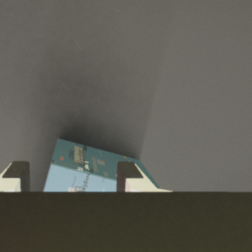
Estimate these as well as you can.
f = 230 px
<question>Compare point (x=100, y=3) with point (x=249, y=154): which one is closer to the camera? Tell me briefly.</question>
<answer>point (x=100, y=3)</answer>
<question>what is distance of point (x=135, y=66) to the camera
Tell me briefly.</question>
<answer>About 0.217 m from the camera.</answer>
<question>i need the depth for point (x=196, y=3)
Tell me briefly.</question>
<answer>Depth: 0.216 m.</answer>
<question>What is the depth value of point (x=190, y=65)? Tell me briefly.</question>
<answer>0.227 m from the camera.</answer>
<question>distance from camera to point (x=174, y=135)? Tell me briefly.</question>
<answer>Roughly 0.240 m from the viewpoint.</answer>
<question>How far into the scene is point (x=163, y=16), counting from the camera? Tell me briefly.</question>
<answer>Maybe 0.212 m.</answer>
